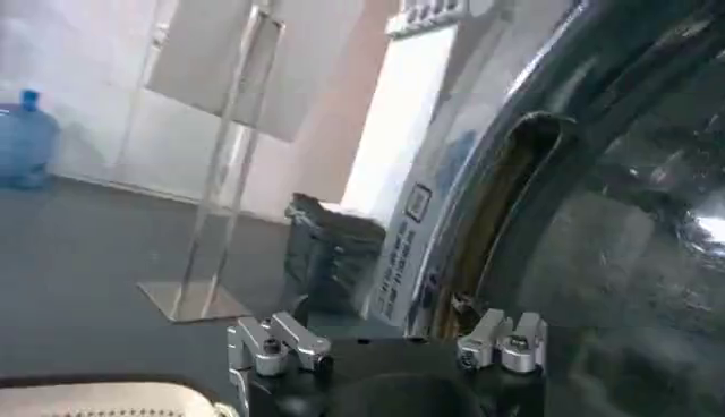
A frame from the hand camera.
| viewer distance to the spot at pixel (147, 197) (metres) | 2.87 |
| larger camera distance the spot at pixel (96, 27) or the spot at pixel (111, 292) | spot at pixel (96, 27) |
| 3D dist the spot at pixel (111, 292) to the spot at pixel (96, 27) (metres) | 2.27 |
